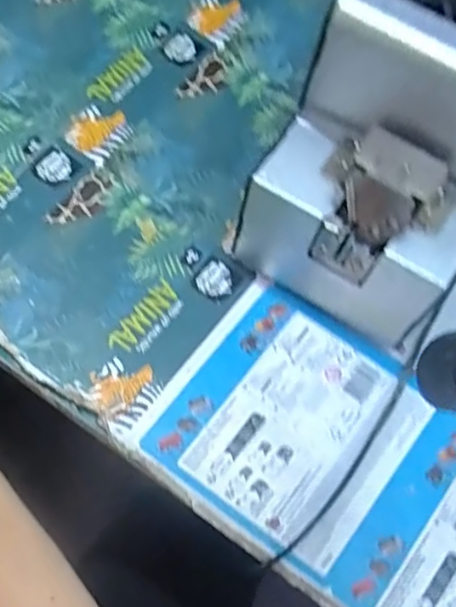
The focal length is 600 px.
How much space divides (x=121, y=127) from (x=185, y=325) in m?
0.17

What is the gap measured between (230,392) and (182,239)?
0.12 meters

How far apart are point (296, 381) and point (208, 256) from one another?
0.11m

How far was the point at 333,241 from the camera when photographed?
0.36 meters

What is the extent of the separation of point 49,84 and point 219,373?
0.864ft

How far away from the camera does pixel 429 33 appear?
33.1cm

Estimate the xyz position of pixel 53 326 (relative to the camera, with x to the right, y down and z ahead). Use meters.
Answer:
(-0.113, 0.017, 0.387)

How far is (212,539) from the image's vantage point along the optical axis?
50.2cm

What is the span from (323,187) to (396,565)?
0.22 m

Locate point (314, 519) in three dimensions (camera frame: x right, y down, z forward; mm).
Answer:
(51, 128, 344)

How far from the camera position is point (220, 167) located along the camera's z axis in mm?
460

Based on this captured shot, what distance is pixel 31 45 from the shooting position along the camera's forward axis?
1.637 ft

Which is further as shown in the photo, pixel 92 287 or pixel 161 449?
pixel 92 287

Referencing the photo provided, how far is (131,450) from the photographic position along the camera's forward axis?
0.35 meters

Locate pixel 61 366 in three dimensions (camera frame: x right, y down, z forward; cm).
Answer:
(-10.5, 4.1, 37.1)

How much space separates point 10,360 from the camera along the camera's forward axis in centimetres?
37.1

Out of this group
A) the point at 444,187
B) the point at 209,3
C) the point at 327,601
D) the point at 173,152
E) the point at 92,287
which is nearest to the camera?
the point at 327,601

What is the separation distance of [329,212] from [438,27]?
96 millimetres

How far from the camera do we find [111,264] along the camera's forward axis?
41.5 centimetres

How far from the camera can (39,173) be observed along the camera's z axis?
0.44 metres

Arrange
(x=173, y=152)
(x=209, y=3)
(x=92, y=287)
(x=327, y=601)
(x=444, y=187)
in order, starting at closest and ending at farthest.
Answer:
(x=327, y=601) < (x=444, y=187) < (x=92, y=287) < (x=173, y=152) < (x=209, y=3)

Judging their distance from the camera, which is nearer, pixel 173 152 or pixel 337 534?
pixel 337 534

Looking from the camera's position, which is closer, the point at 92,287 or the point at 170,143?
the point at 92,287
